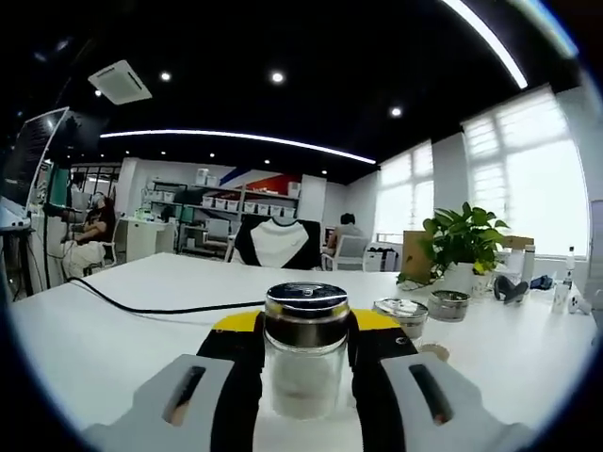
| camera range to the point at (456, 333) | 11.0 inches |
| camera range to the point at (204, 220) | 179.7 inches |
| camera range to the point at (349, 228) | 101.2 inches |
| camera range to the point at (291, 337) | 3.2 inches |
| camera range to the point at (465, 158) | 73.4 inches |
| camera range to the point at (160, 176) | 166.3 inches |
